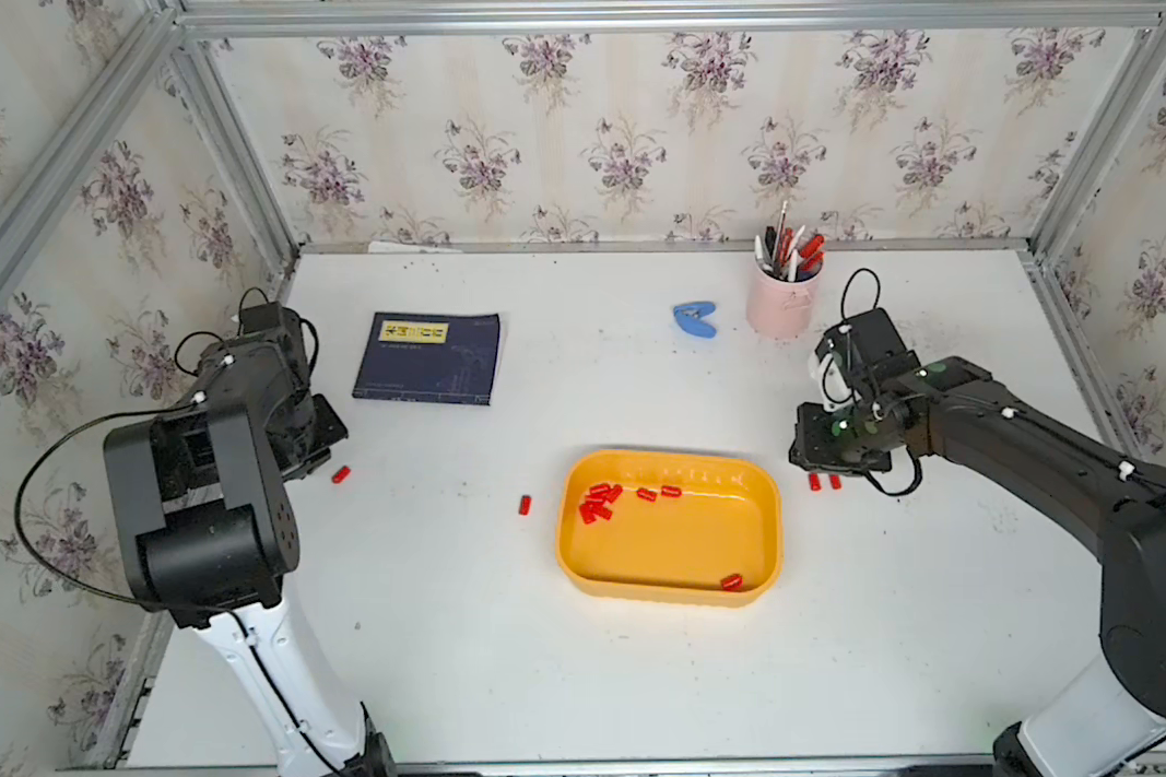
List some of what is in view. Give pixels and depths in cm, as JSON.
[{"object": "dark blue notebook", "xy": [405, 353], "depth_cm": 107.8}, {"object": "pink pen cup", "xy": [777, 309], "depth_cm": 107.7}, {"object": "blue plastic clip", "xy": [691, 315], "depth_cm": 112.8}]
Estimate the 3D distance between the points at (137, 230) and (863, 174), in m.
0.960
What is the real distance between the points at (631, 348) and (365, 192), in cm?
46.4
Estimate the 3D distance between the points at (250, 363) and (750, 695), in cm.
59.1
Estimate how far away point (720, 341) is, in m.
1.121
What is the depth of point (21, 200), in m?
0.722
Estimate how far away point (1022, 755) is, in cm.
65.7
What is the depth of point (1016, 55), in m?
1.041
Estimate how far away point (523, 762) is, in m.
0.782
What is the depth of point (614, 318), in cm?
113.7
